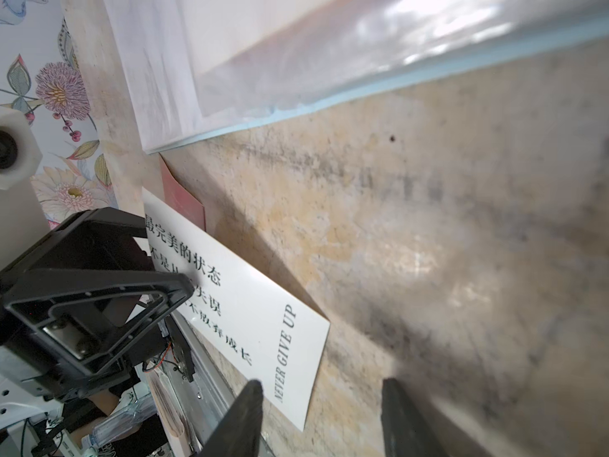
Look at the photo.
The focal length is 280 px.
fingertips to the white card, forward component along the approach axis only?
Answer:
2.2 inches
The white card: left or right of the hand?
Answer:
left
